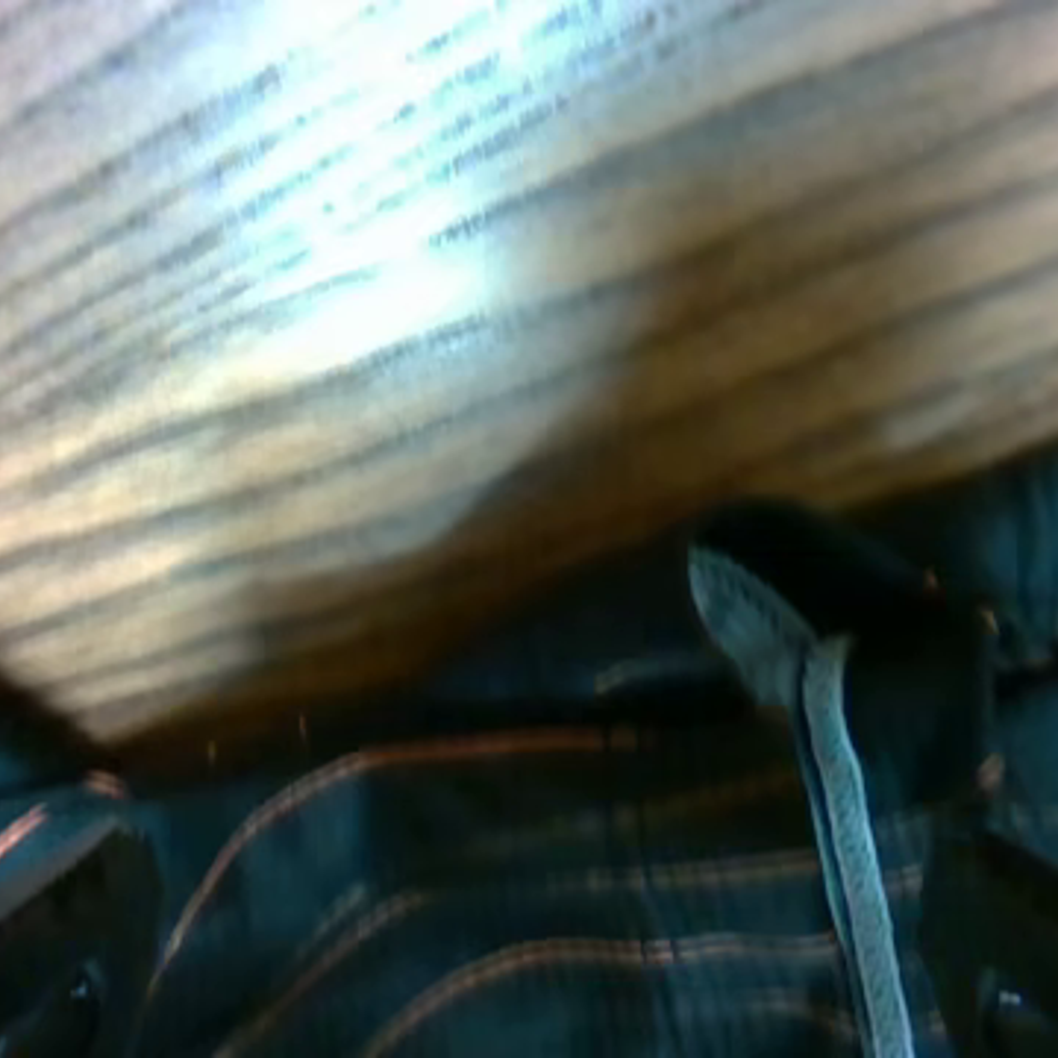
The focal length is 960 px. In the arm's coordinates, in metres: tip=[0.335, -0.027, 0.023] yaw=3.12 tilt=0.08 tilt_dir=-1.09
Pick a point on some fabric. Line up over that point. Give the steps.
Fabric: at (568, 856)
Where the gripper would land: (541, 792)
Error right in the image ≈ 0.003 m
Error up in the image ≈ -0.006 m
Image right, in the arm's axes = (cos(yaw), sin(yaw)) = (cos(3.12), sin(3.12)) = (-1.000, 0.022)
Image up, in the arm's axes = (-sin(yaw), cos(yaw)) = (-0.022, -1.000)
Move = error right · image right + error up · image up = 0.003 · (-1.000, 0.022) + (-0.006) · (-0.022, -1.000) = (-0.003, 0.006) m
Goal = tip + move = (0.335, -0.027) + (-0.003, 0.006) = (0.332, -0.021) m
Distance to move = √((-0.003)² + 0.006²) = 0.007 m
Lined up before moving (within 0.02 m)? 0.007 < 0.02, so yes
